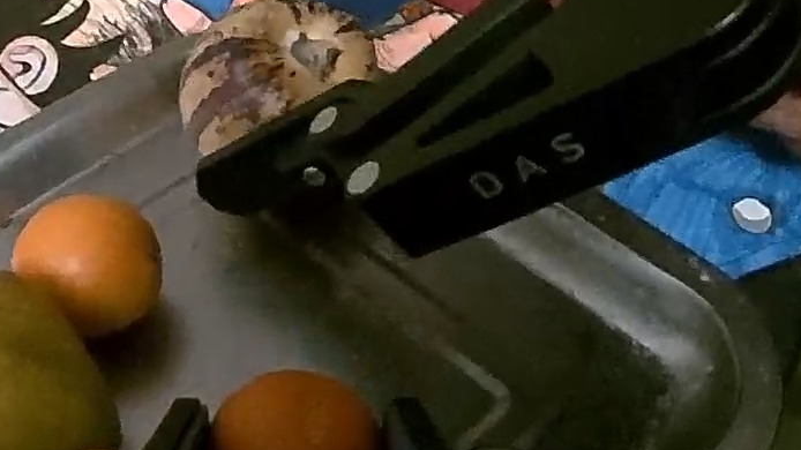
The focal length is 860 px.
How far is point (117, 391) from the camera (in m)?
0.193
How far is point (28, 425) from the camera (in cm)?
13.4
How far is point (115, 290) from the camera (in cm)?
18.7
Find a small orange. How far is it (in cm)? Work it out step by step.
Location: (90, 247)
Edges: (40, 208), (149, 311)
Size in pixels = √((149 − 40)² + (311 − 208)²) = 150 px
Actual size ≈ 3.5 cm
Depth = focal length × actual size / size in pixels = 860 × 3.5 / 150 = 20.1 cm
